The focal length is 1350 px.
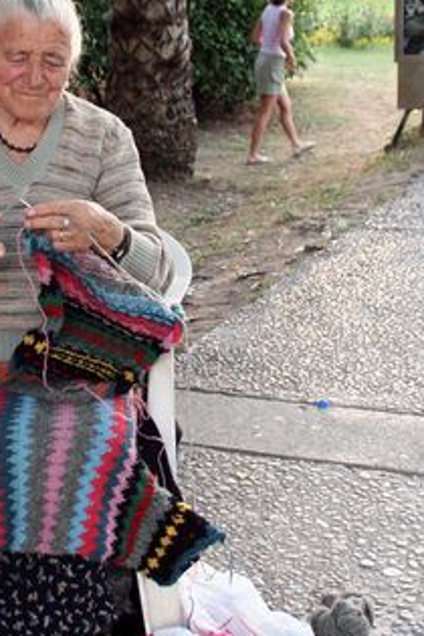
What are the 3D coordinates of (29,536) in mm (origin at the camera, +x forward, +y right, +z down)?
(2701, -362, 429)

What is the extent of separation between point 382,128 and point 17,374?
39.7ft

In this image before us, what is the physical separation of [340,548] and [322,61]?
65.3 ft

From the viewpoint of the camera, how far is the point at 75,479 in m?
2.72

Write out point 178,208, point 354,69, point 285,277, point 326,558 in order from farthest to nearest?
point 354,69 → point 178,208 → point 285,277 → point 326,558

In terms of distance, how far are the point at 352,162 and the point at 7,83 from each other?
9.03 metres

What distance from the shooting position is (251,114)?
15.5m

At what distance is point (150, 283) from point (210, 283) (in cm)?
393

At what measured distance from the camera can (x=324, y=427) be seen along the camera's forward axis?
4403 mm

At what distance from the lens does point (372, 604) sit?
3260mm

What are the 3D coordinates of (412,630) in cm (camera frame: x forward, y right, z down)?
(315, 45, 71)

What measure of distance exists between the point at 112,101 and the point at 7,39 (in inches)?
307

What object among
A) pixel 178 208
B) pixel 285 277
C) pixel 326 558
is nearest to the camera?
pixel 326 558

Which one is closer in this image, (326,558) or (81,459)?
(81,459)

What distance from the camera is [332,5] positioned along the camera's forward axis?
99.1 ft

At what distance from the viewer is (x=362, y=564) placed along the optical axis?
3.47 m

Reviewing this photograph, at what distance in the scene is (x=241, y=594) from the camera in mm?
2981

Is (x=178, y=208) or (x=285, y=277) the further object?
(x=178, y=208)

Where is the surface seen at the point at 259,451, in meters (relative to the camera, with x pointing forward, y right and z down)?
(4.20, 0.14, 0.41)

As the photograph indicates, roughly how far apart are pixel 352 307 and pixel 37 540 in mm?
3299

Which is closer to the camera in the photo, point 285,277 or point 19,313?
point 19,313

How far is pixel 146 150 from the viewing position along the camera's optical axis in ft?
35.6

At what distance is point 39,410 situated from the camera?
278 cm
